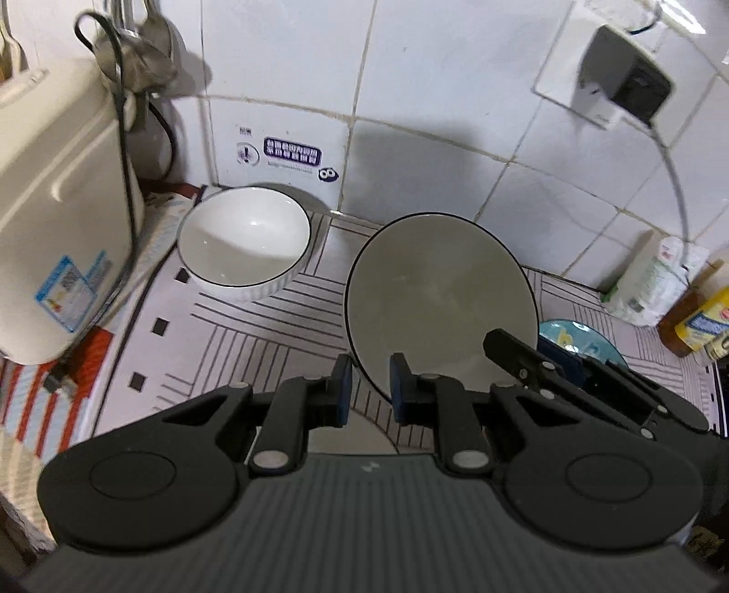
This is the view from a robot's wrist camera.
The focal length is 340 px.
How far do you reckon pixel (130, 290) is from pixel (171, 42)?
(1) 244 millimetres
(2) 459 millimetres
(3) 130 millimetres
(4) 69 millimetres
(1) 244 millimetres
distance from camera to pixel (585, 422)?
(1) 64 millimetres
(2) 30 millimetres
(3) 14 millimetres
(1) 64 millimetres
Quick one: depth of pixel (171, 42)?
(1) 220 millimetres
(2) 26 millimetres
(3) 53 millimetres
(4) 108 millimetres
(1) 220 millimetres
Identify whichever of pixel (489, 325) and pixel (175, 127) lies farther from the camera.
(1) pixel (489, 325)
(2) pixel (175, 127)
(2) pixel (175, 127)
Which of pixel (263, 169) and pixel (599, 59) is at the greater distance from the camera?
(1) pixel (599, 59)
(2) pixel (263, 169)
(2) pixel (263, 169)
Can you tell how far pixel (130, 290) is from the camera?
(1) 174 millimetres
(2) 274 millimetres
(2) 274 millimetres
